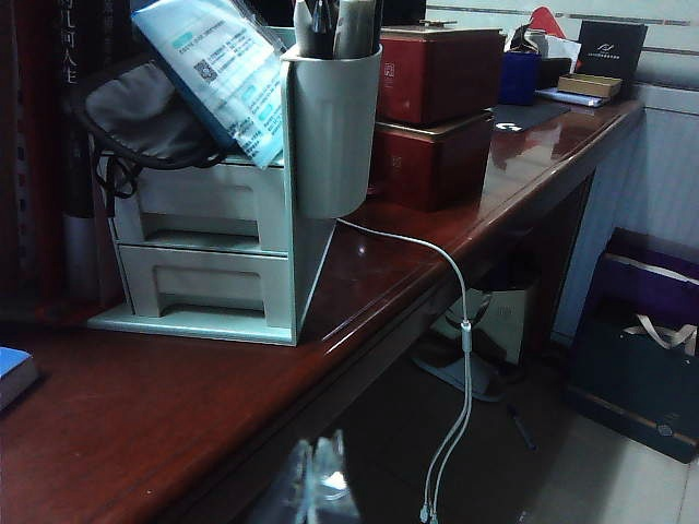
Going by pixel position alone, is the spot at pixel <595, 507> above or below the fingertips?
below
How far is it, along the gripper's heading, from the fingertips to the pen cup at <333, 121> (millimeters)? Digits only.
226
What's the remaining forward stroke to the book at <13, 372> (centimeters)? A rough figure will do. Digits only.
15
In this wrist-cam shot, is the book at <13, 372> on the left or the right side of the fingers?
left
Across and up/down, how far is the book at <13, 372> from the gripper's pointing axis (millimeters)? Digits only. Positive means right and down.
(-197, 129)
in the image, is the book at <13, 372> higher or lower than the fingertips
higher
